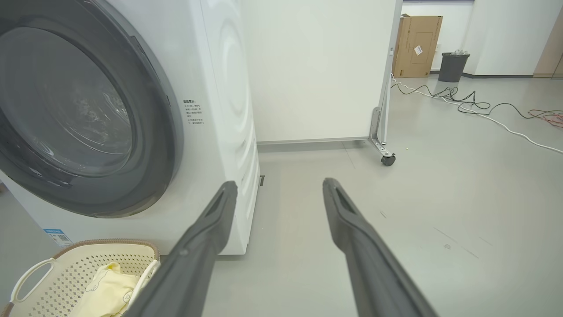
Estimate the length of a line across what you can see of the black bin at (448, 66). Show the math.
Real span: about 23.7 cm
Edge pixels: (441, 65), (463, 69)
Span in the image = sqrt((463 - 441)^2 + (69 - 65)^2) = 22 px
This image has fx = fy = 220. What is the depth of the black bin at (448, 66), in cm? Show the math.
Depth = focal length * real span / span in the image = 220 * 23.7 / 22 = 237.0 cm
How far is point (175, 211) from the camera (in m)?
0.542
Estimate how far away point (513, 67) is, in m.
2.484
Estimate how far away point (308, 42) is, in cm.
93.4
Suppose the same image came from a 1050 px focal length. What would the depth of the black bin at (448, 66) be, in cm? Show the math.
Depth = focal length * real span / span in the image = 1050 * 23.7 / 22 = 1131.1 cm
